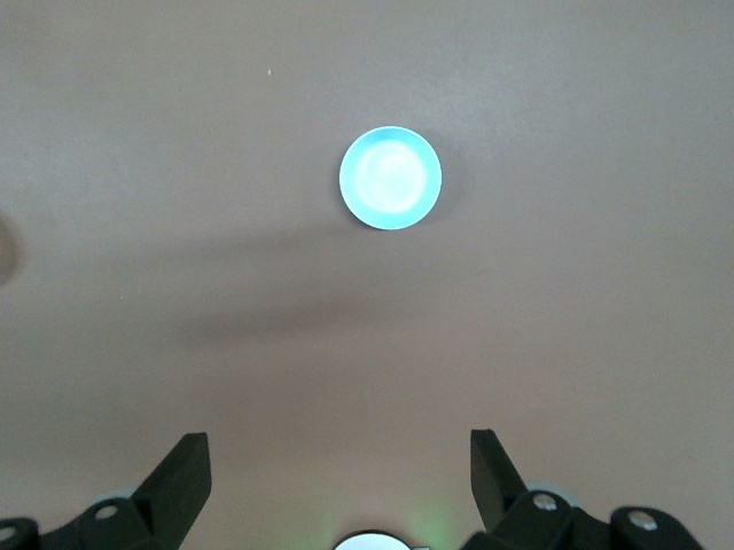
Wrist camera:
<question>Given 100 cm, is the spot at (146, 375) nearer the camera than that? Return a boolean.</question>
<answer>True</answer>
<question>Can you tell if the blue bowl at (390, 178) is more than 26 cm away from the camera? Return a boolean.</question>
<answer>True</answer>
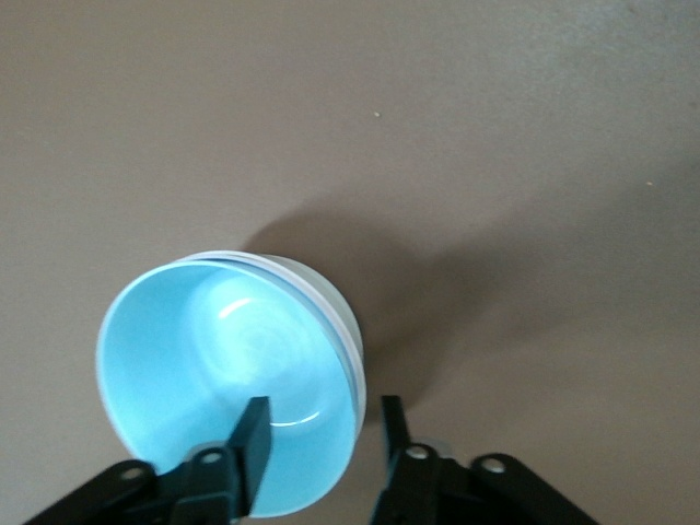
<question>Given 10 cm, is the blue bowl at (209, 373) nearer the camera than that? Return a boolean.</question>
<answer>False</answer>
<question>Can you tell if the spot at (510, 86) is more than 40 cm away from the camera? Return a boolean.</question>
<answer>False</answer>
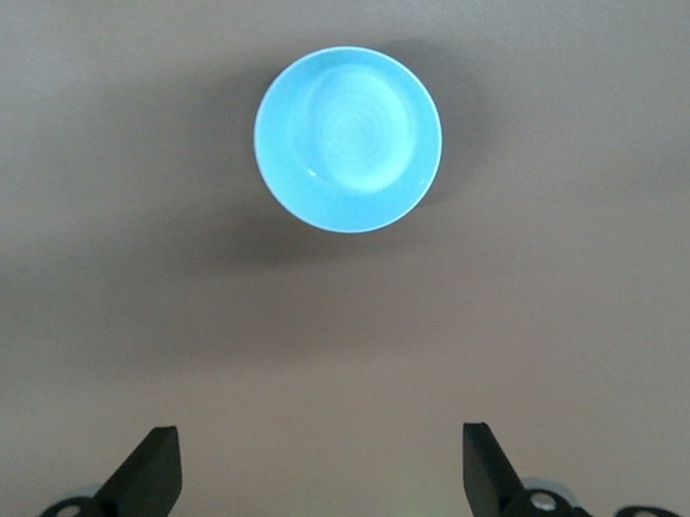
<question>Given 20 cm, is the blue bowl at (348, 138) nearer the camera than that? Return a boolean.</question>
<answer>False</answer>
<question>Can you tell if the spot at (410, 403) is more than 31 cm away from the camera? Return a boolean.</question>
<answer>True</answer>
